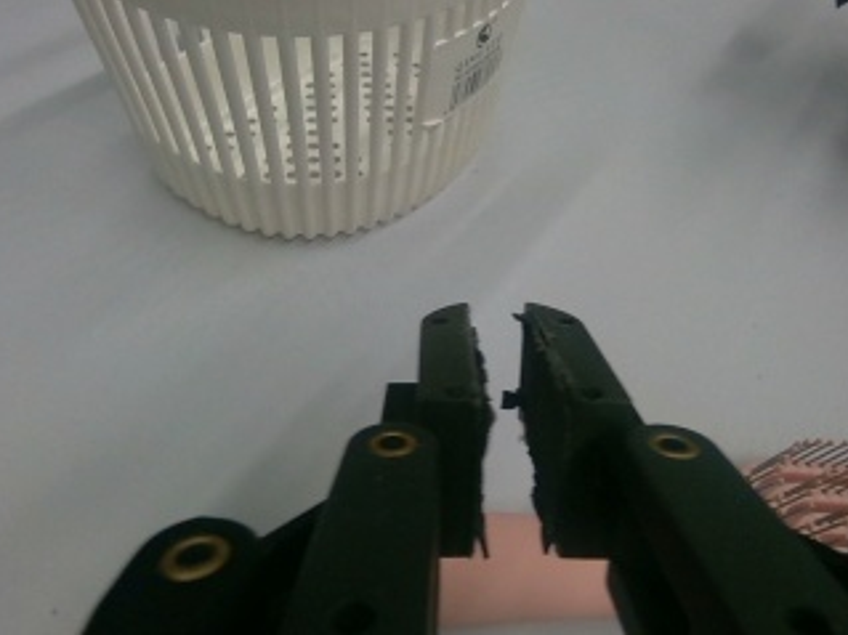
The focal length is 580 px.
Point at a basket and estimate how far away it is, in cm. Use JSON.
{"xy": [307, 102], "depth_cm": 16.2}
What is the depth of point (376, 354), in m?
0.192
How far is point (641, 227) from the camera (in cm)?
24.3
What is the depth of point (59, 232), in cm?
20.3
